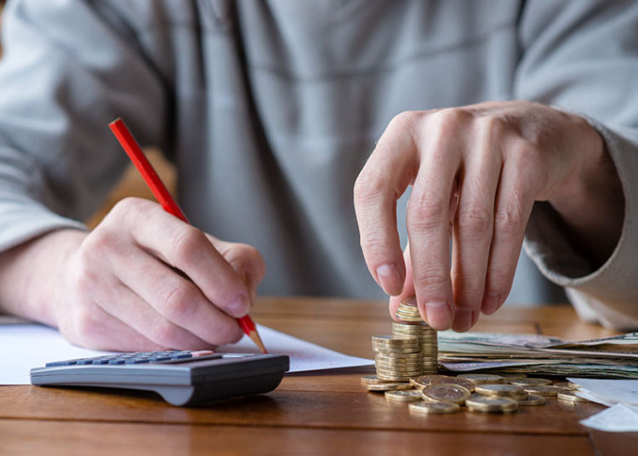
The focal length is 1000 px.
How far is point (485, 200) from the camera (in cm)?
47.7
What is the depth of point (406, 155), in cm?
48.7
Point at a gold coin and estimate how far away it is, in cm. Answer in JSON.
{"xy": [491, 404], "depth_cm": 42.3}
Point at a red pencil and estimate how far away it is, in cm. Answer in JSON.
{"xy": [167, 201], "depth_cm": 57.1}
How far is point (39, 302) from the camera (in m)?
0.653
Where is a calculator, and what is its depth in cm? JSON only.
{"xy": [171, 373], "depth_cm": 42.8}
